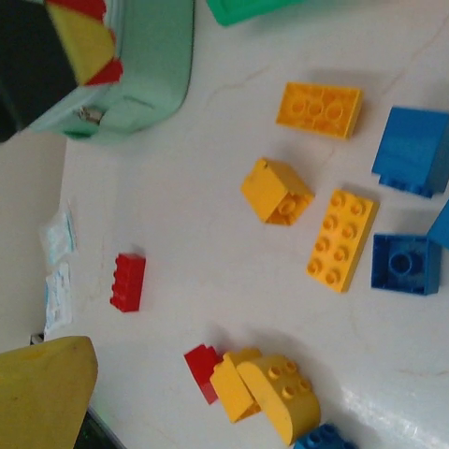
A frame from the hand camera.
Input: If you pan a magnifier downward starting at the photo's top edge, which of the yellow slope lego at (285, 397) or the blue lego at (422, 139) does it pass over first?
Output: The blue lego.
Input: From the camera's perspective, if the gripper moves sideways to knock the blue square brick at (406, 261) aside, is the gripper side farthest from the blue square brick at (406, 261) its left or right?
Output: Left.
Input: With the picture turned half a revolution, where would the blue square brick at (406, 261) lie relative to the gripper, left or right?
Output: Left.
Input: To keep the blue lego at (422, 139) in view, which half of the photo should you cover, the right or left?
Output: Left.
